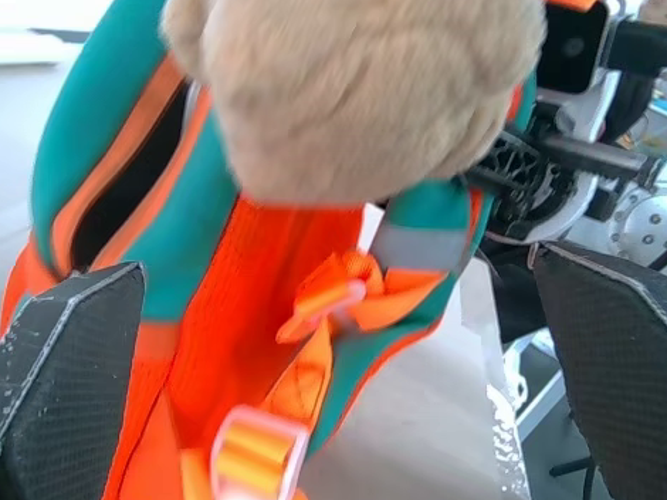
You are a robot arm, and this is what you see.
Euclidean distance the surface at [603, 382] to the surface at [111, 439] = 7.2 cm
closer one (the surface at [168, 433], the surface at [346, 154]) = the surface at [346, 154]
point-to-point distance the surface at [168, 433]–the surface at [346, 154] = 11.4 cm
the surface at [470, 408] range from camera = 42.7 cm
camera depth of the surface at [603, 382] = 8.3 cm
